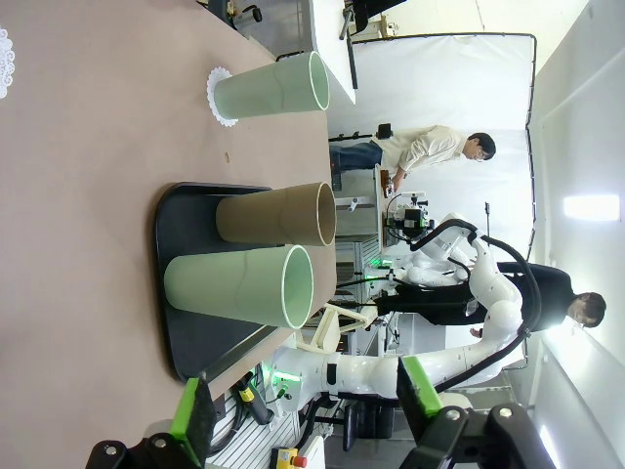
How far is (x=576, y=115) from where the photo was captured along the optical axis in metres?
2.57

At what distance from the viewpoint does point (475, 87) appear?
8.566ft

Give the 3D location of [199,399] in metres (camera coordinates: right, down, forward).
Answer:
(-0.036, 0.053, 0.107)

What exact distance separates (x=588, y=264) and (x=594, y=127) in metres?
1.25

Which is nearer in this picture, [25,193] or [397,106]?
[25,193]

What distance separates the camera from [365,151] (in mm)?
2424

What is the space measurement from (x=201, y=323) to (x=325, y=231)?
20.9 cm

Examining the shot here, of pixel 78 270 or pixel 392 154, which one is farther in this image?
pixel 392 154

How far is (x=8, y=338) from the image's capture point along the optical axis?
0.624ft

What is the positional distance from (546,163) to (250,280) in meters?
4.19

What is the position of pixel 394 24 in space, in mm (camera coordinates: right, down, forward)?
(890, -2198, 3064)

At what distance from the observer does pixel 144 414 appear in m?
0.33

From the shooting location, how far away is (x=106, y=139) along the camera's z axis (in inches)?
11.61

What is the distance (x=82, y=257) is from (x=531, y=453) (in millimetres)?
331

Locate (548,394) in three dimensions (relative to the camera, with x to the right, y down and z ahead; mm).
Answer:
(2718, 1718, 3060)

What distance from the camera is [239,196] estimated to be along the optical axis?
1.542 ft

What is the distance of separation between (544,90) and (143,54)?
4342 mm

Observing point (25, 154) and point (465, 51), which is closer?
point (25, 154)

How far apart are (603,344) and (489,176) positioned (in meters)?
1.91

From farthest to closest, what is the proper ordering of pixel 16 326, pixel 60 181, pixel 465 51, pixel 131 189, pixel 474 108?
pixel 474 108 > pixel 465 51 > pixel 131 189 > pixel 60 181 > pixel 16 326

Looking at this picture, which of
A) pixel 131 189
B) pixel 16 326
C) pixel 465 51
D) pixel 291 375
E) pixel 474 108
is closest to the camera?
pixel 16 326

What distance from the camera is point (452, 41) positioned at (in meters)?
2.33

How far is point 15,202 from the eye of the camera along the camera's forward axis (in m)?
0.20
